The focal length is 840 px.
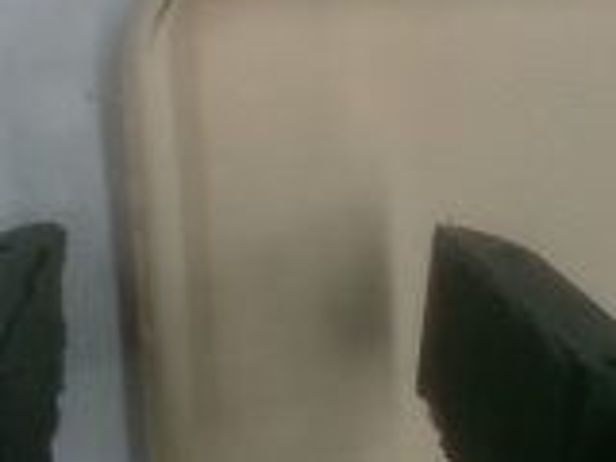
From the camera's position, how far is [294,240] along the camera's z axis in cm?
11.7

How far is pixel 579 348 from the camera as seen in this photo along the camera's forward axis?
7.0 cm

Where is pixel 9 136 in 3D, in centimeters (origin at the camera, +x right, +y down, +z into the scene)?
(-3.8, -1.2, 10.3)

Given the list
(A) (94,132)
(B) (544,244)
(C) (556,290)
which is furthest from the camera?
(B) (544,244)

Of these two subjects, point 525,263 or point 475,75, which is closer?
point 525,263

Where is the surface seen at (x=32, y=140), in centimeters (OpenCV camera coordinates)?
(-3.6, -1.2, 10.4)

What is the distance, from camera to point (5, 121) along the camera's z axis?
10.3 cm

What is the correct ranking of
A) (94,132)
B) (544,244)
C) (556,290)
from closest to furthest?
1. (556,290)
2. (94,132)
3. (544,244)

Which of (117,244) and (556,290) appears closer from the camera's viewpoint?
(556,290)

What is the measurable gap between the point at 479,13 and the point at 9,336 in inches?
3.20

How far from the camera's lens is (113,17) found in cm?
10.5

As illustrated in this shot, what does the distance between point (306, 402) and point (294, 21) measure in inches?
2.09

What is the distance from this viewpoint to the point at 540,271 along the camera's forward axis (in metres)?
0.086

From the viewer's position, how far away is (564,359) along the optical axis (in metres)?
0.070

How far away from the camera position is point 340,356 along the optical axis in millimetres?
122

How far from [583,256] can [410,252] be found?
1.09 inches

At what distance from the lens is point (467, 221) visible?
125 mm

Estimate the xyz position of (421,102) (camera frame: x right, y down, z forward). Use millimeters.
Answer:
(15, -18, 120)

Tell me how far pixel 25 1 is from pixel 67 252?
0.033m

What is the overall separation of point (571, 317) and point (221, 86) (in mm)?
55

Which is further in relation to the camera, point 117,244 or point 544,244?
point 544,244

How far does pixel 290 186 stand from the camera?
116 millimetres
